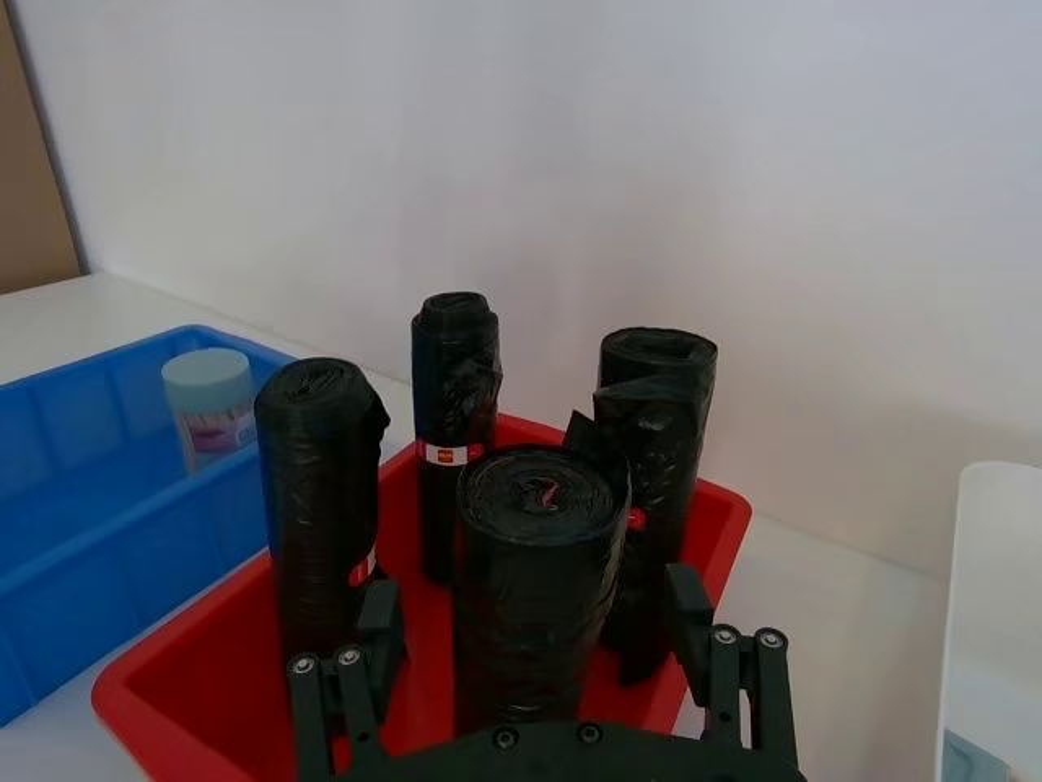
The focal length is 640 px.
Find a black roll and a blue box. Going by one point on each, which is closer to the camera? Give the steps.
Black roll: at (319, 414), depth: about 20.1 cm
Blue box: at (114, 536), depth: about 28.4 cm
Comparison: 20.1 < 28.4
Closer to the camera: black roll
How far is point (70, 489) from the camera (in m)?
0.41
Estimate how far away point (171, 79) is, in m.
0.56
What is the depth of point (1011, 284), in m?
0.31
